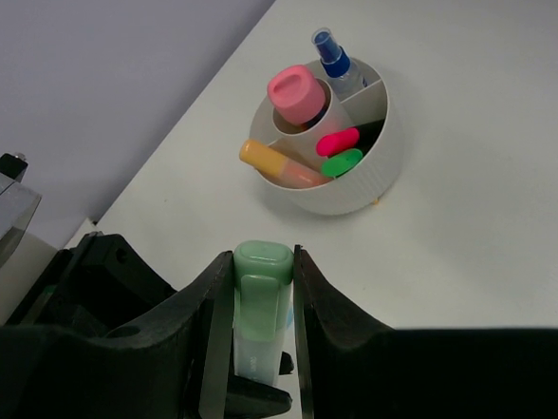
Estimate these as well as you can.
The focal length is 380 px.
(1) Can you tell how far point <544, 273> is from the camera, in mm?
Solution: 302 millimeters
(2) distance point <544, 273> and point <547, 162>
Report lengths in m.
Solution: 0.099 meters
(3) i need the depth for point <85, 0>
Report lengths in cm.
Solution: 47.8 centimeters
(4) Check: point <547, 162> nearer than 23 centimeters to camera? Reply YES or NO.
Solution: NO
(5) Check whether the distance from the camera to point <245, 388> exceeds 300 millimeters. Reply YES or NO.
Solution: NO
